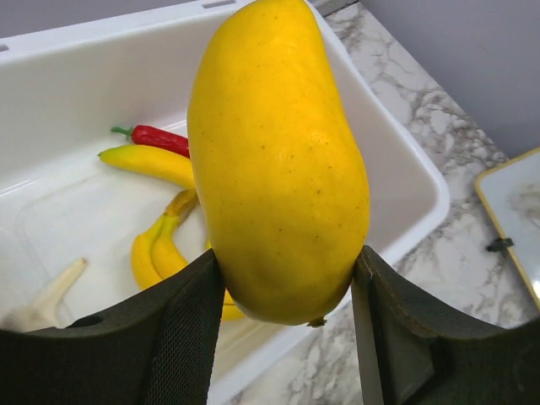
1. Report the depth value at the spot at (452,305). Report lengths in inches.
19.1
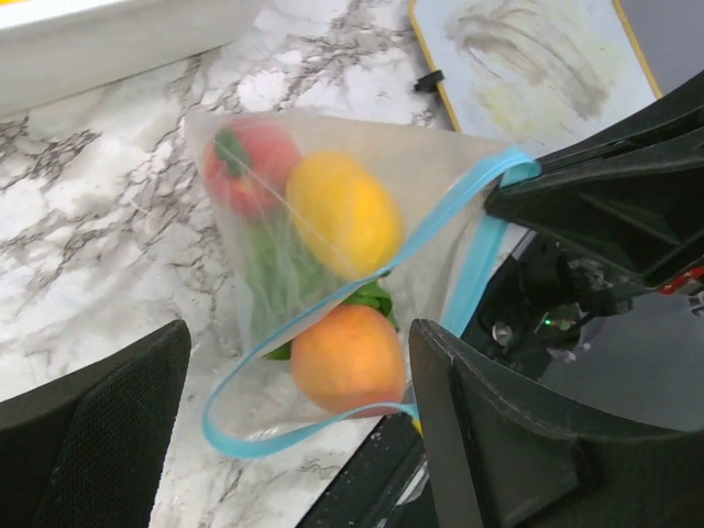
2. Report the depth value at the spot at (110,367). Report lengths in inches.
3.9
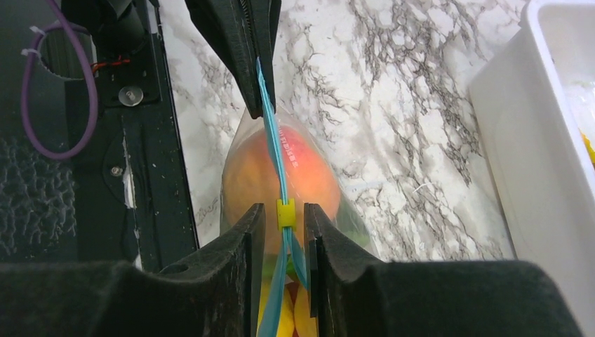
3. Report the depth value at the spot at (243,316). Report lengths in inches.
3.2
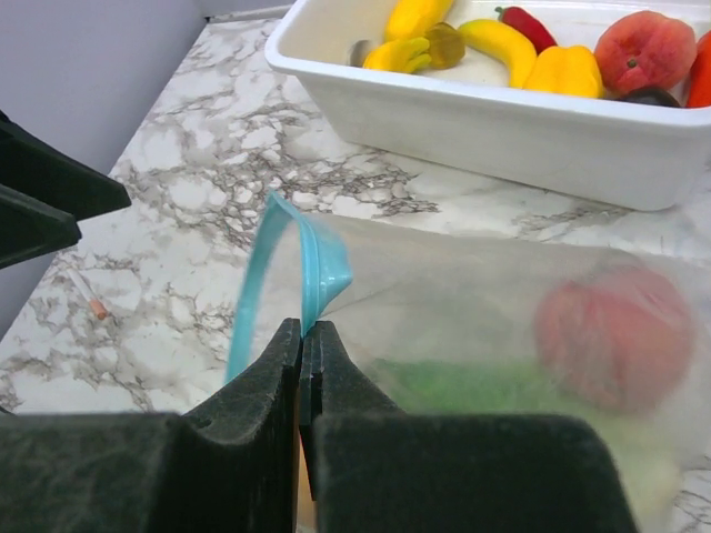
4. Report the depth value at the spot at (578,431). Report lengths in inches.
1.3
